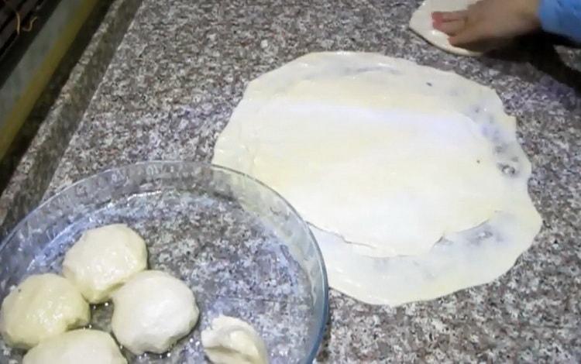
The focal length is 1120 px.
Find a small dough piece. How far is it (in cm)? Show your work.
Location: (152, 312)
Opposite edges: (115, 335), (189, 289)
Span in pixels = sqrt((189 - 115)^2 + (335 - 289)^2) = 87 px
Physical span: about 6.7 cm
Distance from the camera = focal length * physical span / span in pixels = 1120 * 6.7 / 87 = 86.3 cm
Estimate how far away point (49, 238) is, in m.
0.918
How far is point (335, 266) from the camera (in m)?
0.900
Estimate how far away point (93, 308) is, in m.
0.879
